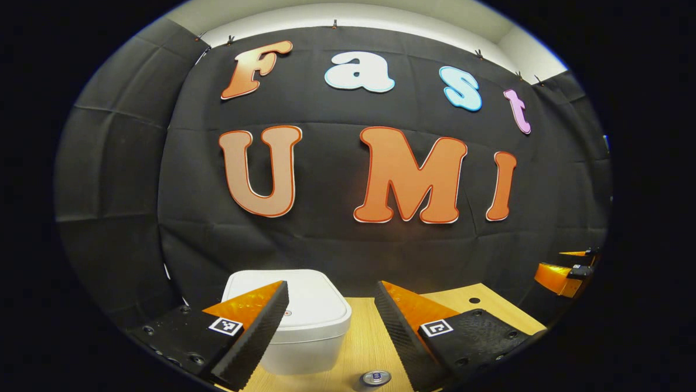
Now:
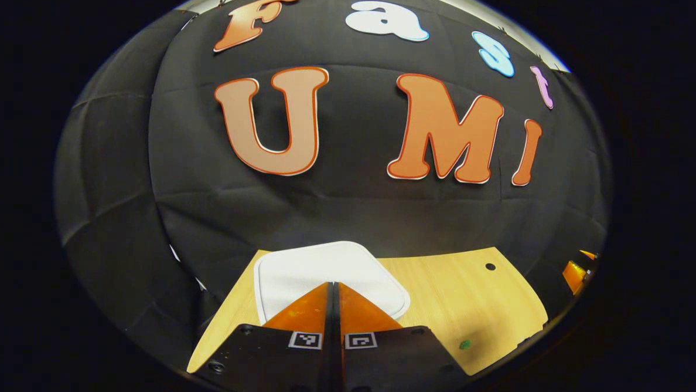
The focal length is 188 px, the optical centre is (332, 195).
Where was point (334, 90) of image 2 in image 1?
[309, 145]
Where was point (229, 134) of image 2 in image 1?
[228, 178]
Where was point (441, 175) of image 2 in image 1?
[405, 218]
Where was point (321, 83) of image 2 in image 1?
[296, 140]
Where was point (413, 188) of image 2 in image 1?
[381, 230]
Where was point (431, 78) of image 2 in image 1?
[391, 129]
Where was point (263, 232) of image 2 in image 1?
[248, 266]
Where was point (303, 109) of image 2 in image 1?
[283, 162]
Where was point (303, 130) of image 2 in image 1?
[283, 180]
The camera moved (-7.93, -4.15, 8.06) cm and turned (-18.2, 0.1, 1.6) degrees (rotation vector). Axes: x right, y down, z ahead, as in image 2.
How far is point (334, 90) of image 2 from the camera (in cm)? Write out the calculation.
Same point in image 1: (309, 145)
Lens distortion: too large to triangulate
Depth by eye ≈ 37.5 cm
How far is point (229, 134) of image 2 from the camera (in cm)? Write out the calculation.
Same point in image 1: (228, 178)
Lens distortion: too large to triangulate
Depth by eye ≈ 43.9 cm
